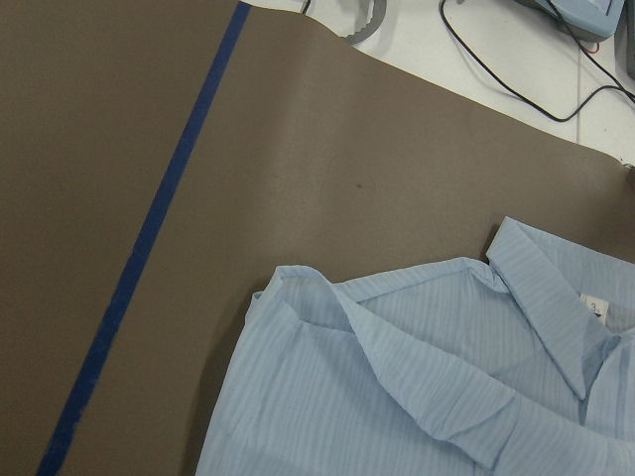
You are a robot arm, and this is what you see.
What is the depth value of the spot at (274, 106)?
It's 328 millimeters away.
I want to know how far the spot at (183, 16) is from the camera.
The spot at (183, 16) sits about 330 millimeters away.
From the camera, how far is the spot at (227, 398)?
Looks like 257 millimeters.
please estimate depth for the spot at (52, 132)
277 millimeters, roughly.
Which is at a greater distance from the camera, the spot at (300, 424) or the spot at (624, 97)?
Probably the spot at (624, 97).
